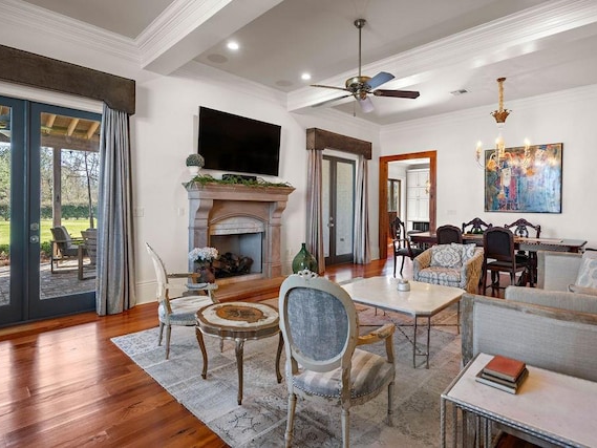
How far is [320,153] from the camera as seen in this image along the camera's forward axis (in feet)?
22.0

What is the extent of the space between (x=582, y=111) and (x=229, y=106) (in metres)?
5.82

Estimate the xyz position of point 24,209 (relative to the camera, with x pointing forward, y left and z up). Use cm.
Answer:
(370, 287, 15)

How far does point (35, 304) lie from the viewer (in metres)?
3.80

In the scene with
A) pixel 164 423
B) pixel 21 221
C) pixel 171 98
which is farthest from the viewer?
pixel 171 98

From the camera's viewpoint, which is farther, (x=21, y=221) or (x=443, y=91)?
(x=443, y=91)

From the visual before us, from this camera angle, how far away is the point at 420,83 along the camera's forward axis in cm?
505

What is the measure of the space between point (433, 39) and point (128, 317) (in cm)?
483

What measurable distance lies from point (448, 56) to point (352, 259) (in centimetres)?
483

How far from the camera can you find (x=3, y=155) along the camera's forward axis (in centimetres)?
360

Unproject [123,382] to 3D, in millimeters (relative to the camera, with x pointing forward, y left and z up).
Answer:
(2554, 1276, -1156)

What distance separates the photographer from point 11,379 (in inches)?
102

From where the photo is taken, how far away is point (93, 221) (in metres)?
4.23

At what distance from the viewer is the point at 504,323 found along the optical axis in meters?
1.81

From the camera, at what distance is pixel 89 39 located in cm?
396

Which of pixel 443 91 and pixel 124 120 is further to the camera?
pixel 443 91

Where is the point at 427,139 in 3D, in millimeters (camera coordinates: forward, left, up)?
(7627, -2867, 1884)

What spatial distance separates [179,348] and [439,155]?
21.3ft

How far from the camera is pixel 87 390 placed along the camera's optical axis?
2437 millimetres

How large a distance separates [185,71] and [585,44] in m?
5.08

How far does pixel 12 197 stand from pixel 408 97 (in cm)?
428

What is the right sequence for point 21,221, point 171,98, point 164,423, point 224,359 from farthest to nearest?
point 171,98 → point 21,221 → point 224,359 → point 164,423

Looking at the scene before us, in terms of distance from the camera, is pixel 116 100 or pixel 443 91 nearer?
pixel 116 100
